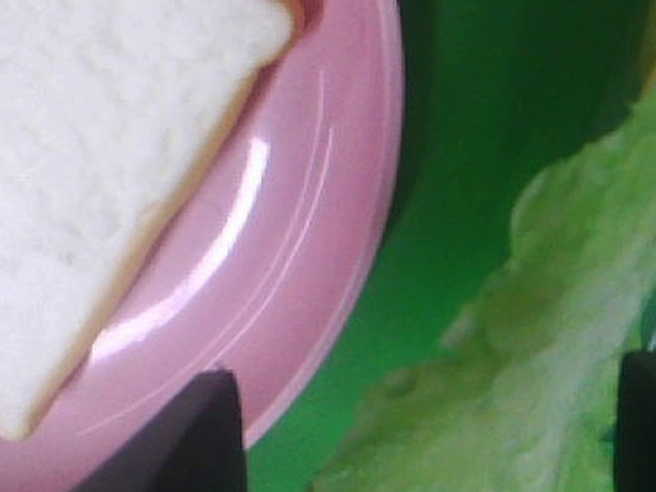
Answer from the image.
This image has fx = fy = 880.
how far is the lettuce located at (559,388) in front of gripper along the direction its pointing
0.024 m
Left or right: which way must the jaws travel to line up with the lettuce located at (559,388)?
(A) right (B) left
(A)
